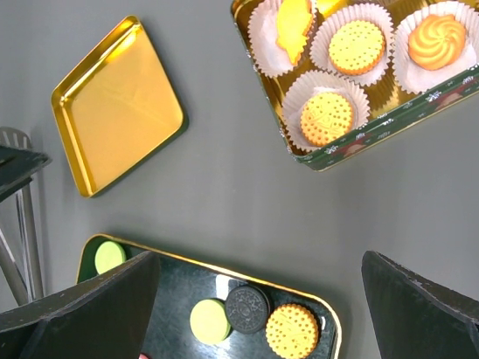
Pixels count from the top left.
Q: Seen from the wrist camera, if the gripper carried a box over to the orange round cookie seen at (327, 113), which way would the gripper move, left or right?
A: right
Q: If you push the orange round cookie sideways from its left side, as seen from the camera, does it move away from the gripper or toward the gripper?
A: away from the gripper
